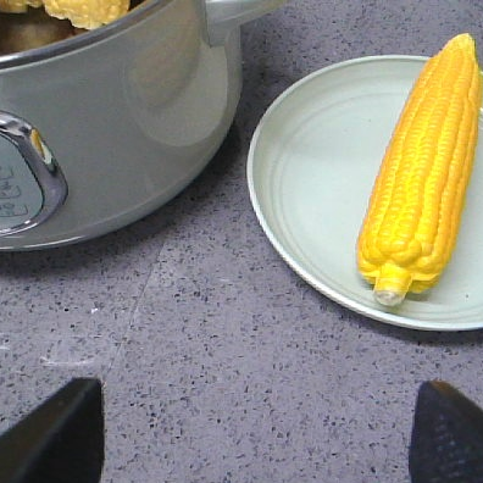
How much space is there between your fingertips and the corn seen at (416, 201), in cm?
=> approx 21.0 centimeters
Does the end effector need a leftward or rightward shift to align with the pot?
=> I'd say left.
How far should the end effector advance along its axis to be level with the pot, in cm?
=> 16.1 centimeters.
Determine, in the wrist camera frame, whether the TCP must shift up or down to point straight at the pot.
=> Move up in the image.
